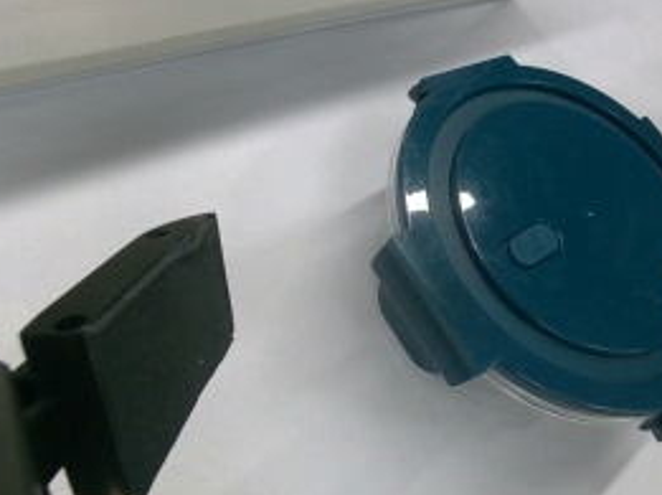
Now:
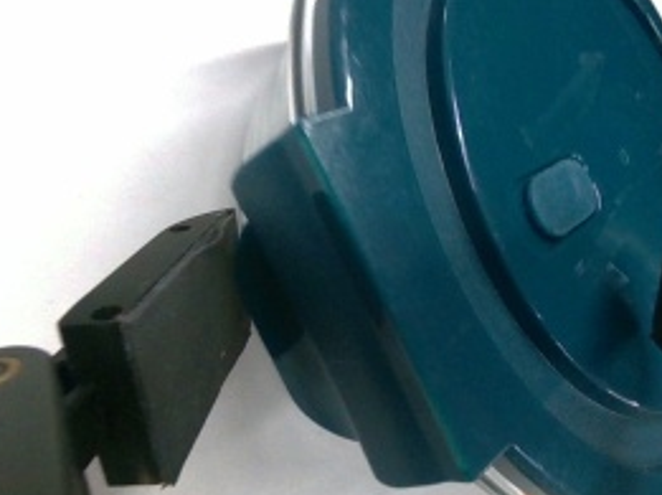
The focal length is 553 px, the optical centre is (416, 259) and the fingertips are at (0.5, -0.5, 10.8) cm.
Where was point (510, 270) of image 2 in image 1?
[506, 285]
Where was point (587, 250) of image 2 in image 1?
[551, 270]
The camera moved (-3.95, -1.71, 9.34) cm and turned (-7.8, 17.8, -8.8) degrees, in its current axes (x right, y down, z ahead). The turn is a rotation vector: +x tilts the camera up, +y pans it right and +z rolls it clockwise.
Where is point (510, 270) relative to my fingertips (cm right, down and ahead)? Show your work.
Same point in image 1: (506, 285)
Lens distortion: small
Without the rotation = (506, 285) rotated by (7.8, -17.8, 8.8) degrees = (334, 209)
Shift in x = 334 − 510 = -176 px
Pixels from centre = 334 − 416 = -82 px
Depth = (focal length × move right − pixels from centre × move ahead) / shift = (553 × (-3.95) − (-82) × 9.34) / (-176) = (-2184.35 − (-765.88)) / (-176) = -1418.47 / (-176) = 8.1 cm
Right of the camera = (x − centre x) × depth / focal length = (510 − 416) × 8.1 / 553 = 1.4 cm
Down from the camera = (y − centre y) × depth / focal length = (270 − 259) × 8.1 / 553 = 0.2 cm
Offset = (right, down, depth) − fingertips = (1.4, 0.2, 8.1) − (0.5, -0.5, 10.8) = (0.9, 0.7, -2.7) cm
Between the fingers? maybe
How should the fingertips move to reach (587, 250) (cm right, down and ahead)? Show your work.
Same point in image 1: (551, 270)
Lens distortion: small
Without the rotation = (551, 270) rotated by (7.8, -17.8, 8.8) degrees = (380, 202)
Shift in x = 380 − 587 = -207 px
Pixels from centre = 380 − 416 = -36 px
Depth = (focal length × move right − pixels from centre × move ahead) / shift = (553 × (-3.95) − (-36) × 9.34) / (-207) = (-2184.35 − (-336.24)) / (-207) = -1848.11 / (-207) = 8.9 cm
Right of the camera = (x − centre x) × depth / focal length = (587 − 416) × 8.9 / 553 = 2.8 cm
Down from the camera = (y − centre y) × depth / focal length = (250 − 259) × 8.9 / 553 = -0.1 cm
Offset = (right, down, depth) − fingertips = (2.8, -0.1, 8.9) − (0.5, -0.5, 10.8) = (2.3, 0.4, -1.9) cm
Between the fingers? maybe
